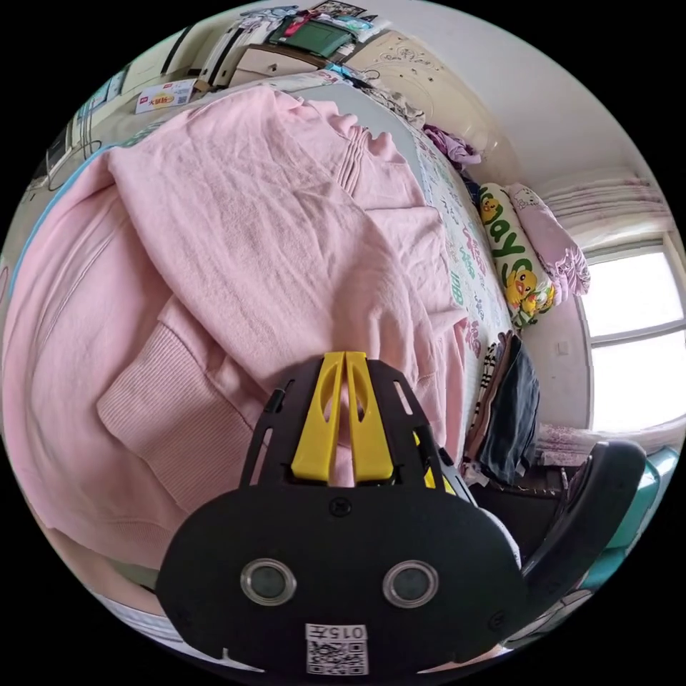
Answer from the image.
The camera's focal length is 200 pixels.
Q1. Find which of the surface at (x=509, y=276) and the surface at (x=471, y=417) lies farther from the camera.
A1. The surface at (x=509, y=276).

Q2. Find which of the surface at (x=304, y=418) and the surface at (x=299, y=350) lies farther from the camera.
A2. The surface at (x=299, y=350).

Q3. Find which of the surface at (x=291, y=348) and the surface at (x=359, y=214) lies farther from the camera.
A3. The surface at (x=359, y=214).

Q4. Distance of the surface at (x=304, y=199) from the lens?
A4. About 14.5 cm.

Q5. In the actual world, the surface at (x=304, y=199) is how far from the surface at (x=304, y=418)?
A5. About 17.4 cm.

